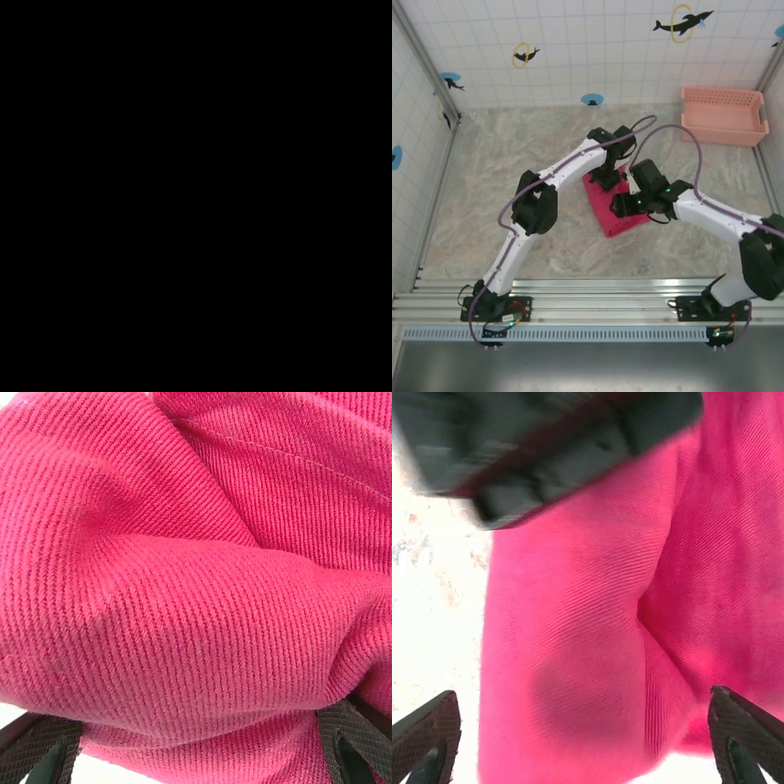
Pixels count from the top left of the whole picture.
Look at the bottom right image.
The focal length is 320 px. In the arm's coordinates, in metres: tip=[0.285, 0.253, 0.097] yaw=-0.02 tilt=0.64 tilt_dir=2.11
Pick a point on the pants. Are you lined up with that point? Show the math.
Pants: pixel (591, 661)
Where the gripper would land if lowered vertically: (609, 688)
Offset right in the picture: about -0.006 m
Offset up in the picture: about 0.009 m
Picture right, in the arm's axes = (cos(yaw), sin(yaw)) = (cos(-0.02), sin(-0.02)) = (1.000, -0.020)
Picture up, in the arm's axes = (-sin(yaw), cos(yaw)) = (0.020, 1.000)
Move = offset right * picture right + offset up * picture up = -0.006 * (1.000, -0.020) + 0.009 * (0.020, 1.000) = (-0.006, 0.009) m
New position = tip + move = (0.285, 0.253) + (-0.006, 0.009) = (0.279, 0.262) m
Distance to move = sqrt((-0.006)^2 + 0.009^2) = 0.011 m
Lined up (within 0.02 m)? 0.011 < 0.02, so yes
